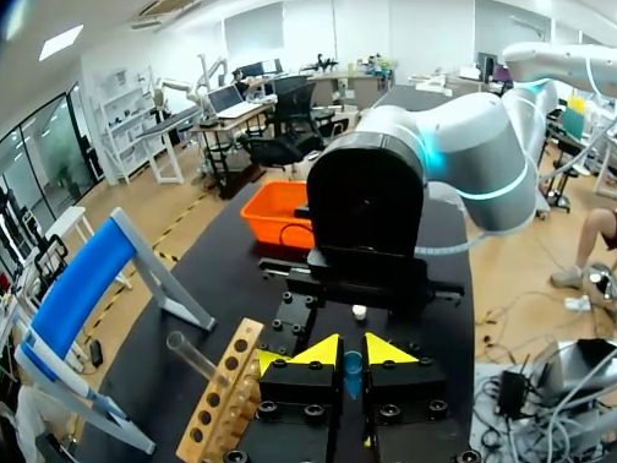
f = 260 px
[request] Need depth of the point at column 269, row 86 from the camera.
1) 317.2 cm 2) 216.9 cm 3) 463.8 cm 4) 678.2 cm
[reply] 3
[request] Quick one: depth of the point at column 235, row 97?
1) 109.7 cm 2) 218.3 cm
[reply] 2
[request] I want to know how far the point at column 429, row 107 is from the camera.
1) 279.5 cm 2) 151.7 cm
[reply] 2
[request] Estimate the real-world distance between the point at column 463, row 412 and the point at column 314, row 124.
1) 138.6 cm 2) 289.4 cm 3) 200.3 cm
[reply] 3
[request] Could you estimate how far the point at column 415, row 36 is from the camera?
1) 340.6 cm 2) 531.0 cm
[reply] 1
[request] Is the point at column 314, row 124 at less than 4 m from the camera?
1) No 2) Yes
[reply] 2
